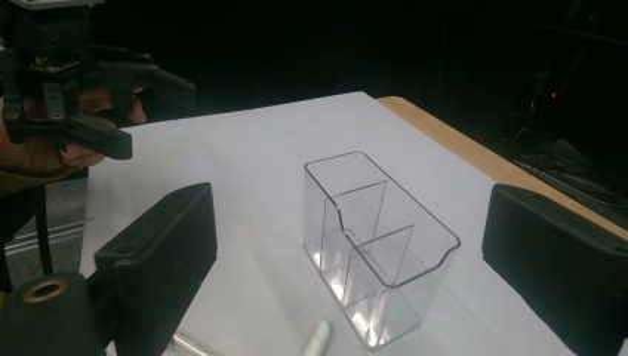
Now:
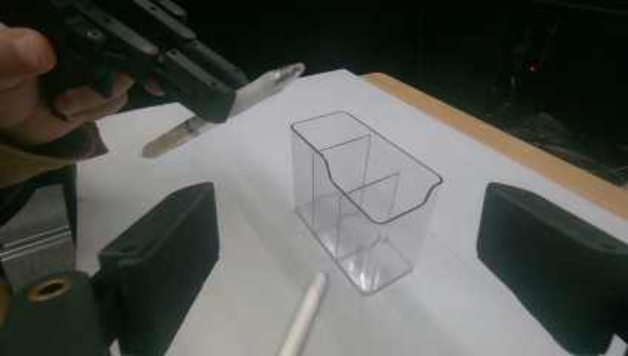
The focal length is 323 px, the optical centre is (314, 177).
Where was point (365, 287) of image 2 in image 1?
[370, 341]
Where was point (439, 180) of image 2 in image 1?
[456, 242]
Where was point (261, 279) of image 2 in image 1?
[263, 322]
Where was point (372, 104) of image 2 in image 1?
[388, 132]
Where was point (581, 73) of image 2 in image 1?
[604, 103]
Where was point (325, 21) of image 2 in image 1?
[345, 38]
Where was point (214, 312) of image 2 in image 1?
out of view
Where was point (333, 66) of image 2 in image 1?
[350, 87]
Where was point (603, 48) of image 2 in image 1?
out of view
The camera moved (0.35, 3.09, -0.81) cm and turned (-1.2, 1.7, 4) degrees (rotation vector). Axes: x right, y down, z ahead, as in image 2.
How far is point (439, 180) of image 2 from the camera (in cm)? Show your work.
Same point in image 1: (456, 242)
Lens distortion: small
Corrected for the turn = (456, 242) rotated by (1.2, -1.7, -4) degrees = (448, 225)
Disparity in y = 225 - 180 = 45 px
Pixels from centre = 225 - 177 = 48 px
Depth = (focal length * move down - pixels from centre * move ahead) / disparity = (323 * 3.09 - 48 * (-0.81)) / 45 = (998.07 - (-38.88)) / 45 = 1036.95 / 45 = 23.0 cm
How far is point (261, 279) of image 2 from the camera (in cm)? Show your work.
Same point in image 1: (263, 322)
Lens distortion: small
Corrected for the turn = (263, 322) rotated by (1.2, -1.7, -4) degrees = (264, 318)
Disparity in y = 318 - 279 = 39 px
Pixels from centre = 318 - 177 = 141 px
Depth = (focal length * move down - pixels from centre * move ahead) / disparity = (323 * 3.09 - 141 * (-0.81)) / 39 = (998.07 - (-114.21)) / 39 = 1112.28 / 39 = 28.5 cm
